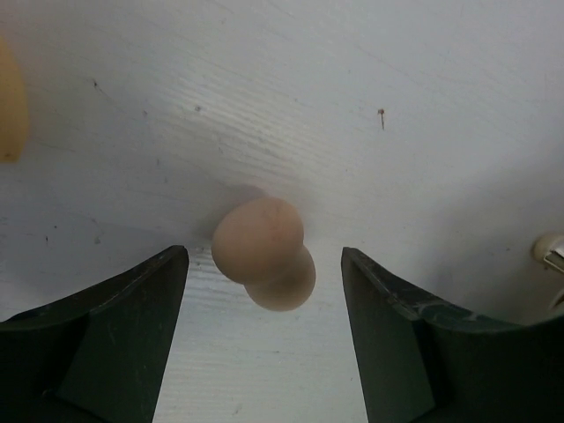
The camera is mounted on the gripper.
Depth-wise, of the peach egg-shaped sponge @ column 264, row 253 and the point at column 265, row 184, the nearer is the peach egg-shaped sponge @ column 264, row 253.
In camera coordinates, the point at column 349, row 46 has a depth of 153 mm.
When the point at column 500, row 162 and the point at column 100, row 144 are compared by camera distance, the farther is the point at column 500, row 162.
The point at column 108, row 40 lies at roughly 121 mm from the camera.
When the point at column 558, row 131 and the point at column 490, row 33 are compared by distance to the camera, the closer is the point at column 490, row 33.
The real-world distance between the peach egg-shaped sponge @ column 264, row 253 and the point at column 108, row 40 is approximately 95 mm.
